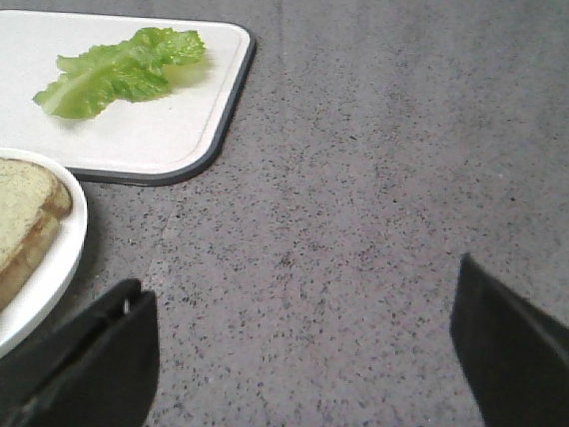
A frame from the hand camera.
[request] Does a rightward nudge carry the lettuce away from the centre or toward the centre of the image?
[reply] Toward the centre
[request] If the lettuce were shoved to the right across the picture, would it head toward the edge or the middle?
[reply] The middle
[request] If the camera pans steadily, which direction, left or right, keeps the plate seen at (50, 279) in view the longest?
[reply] Left
